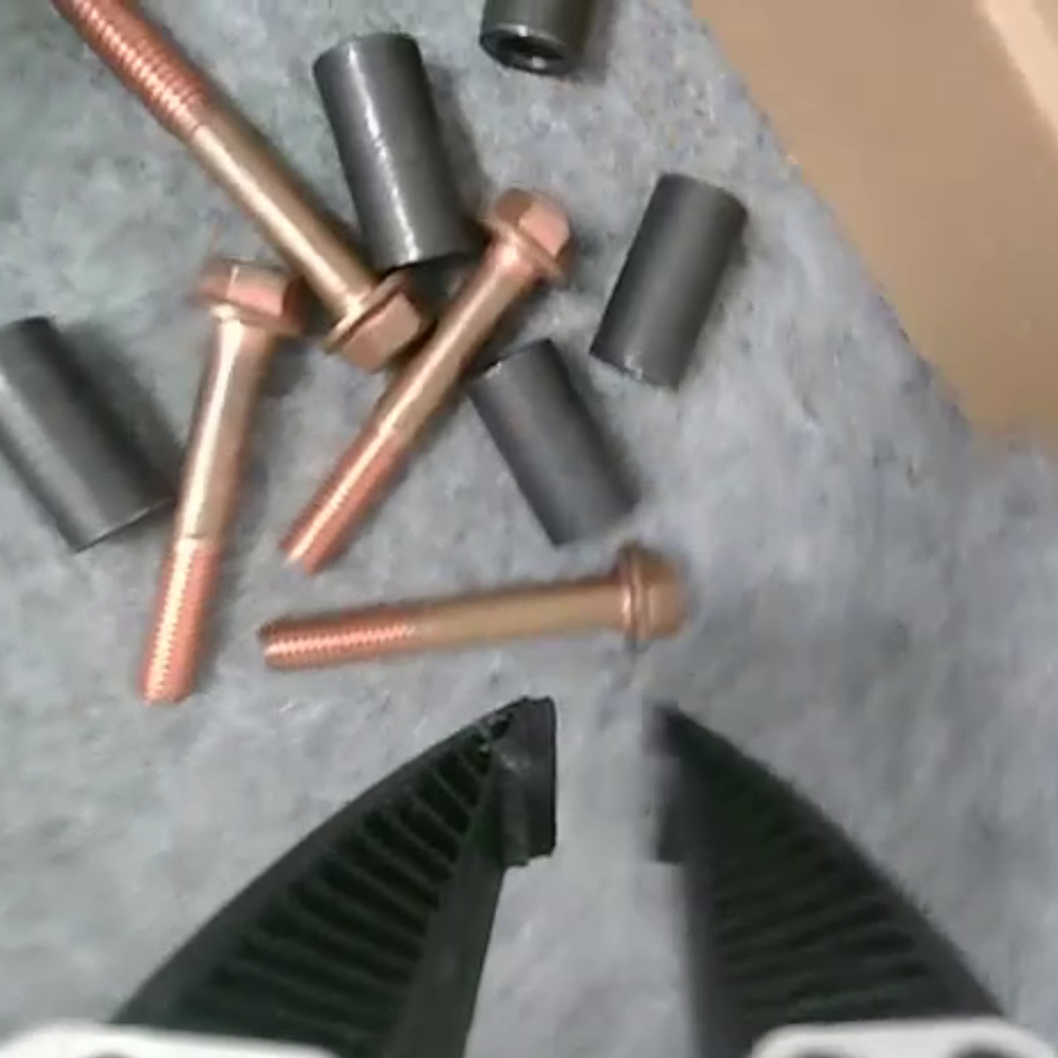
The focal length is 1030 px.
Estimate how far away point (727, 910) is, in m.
0.093
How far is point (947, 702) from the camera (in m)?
0.228
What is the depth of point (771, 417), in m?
0.206
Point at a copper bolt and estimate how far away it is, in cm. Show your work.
Location: (526, 222)
Edge pixels: (328, 561), (552, 203)
Apparent size = sqrt((552 - 328)^2 + (561 - 203)^2) = 422 px
Actual size: about 7.3 cm
Distance from the camera = focal length * actual size / apparent size = 1030 * 7.3 / 422 = 17.8 cm
